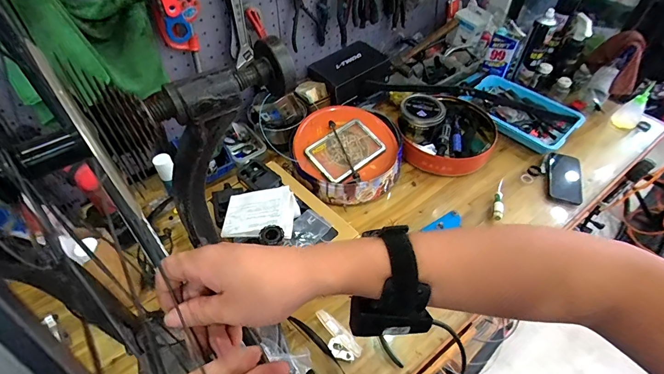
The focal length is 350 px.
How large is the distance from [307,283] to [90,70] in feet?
2.011

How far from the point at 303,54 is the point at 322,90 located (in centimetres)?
12.3

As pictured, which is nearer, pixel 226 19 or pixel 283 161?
pixel 226 19

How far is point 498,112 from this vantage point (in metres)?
1.098

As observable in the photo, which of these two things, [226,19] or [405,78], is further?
[405,78]

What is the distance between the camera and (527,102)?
113.7cm

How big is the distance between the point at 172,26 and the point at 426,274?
2.350ft

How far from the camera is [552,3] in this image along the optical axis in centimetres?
111.6

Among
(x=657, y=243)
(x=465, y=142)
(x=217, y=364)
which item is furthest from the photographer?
(x=657, y=243)

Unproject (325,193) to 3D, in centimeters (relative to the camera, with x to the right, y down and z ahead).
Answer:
(-1.6, 1.5, 86.7)

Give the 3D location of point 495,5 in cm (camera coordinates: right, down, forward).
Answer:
(61.0, -67.5, 130.8)

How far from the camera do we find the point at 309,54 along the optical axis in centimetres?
104.0

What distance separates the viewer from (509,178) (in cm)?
97.0

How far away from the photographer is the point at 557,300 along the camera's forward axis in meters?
0.265

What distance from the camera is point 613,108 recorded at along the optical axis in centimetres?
119.8

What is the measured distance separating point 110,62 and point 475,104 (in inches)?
38.05

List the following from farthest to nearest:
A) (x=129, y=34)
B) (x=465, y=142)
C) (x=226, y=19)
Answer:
(x=465, y=142)
(x=226, y=19)
(x=129, y=34)

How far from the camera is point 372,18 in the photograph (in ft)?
3.473

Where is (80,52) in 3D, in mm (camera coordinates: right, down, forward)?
(-435, -232, 607)

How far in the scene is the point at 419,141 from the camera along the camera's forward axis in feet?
3.385

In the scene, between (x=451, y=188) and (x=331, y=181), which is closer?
(x=331, y=181)

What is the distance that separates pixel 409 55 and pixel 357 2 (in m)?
0.305

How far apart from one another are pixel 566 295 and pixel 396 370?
46.5cm
